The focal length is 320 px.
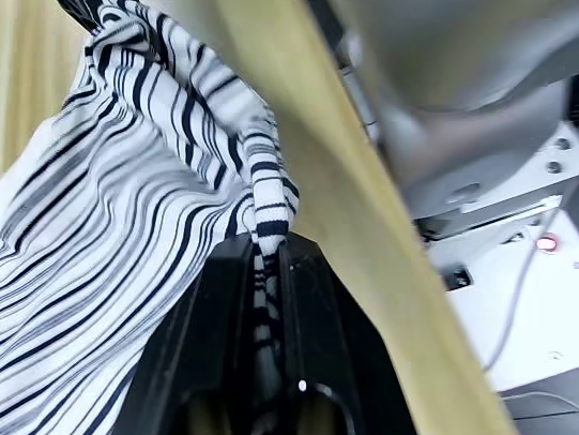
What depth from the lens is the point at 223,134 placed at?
136 millimetres

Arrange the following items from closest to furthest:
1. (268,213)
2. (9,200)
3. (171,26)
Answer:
1. (268,213)
2. (171,26)
3. (9,200)

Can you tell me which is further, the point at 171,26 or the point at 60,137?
the point at 60,137

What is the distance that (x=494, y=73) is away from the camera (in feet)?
0.432

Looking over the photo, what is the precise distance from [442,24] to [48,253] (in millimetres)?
213

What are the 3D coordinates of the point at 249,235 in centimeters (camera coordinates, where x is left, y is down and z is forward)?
(1.0, 0.5, 8.3)

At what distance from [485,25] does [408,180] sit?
2.96 inches

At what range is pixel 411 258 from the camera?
0.144 m

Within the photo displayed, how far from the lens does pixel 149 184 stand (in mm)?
164

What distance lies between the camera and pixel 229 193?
145 millimetres

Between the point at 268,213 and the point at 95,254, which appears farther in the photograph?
the point at 95,254

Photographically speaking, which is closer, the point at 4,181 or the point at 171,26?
the point at 171,26

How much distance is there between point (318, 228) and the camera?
0.155 meters

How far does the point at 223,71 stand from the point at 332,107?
76 mm

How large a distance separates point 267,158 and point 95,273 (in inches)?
4.85

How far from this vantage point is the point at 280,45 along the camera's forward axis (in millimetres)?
207

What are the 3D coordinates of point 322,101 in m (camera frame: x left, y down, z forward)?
(-0.019, -0.066, 0.186)

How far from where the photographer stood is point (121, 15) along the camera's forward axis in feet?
0.489

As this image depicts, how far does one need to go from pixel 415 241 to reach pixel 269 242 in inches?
3.51

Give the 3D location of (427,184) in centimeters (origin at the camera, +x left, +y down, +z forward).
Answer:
(-7.7, -1.8, 18.5)

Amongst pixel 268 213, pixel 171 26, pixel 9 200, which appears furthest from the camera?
pixel 9 200

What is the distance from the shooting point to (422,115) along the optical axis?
0.507ft

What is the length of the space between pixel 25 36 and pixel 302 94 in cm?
27.8
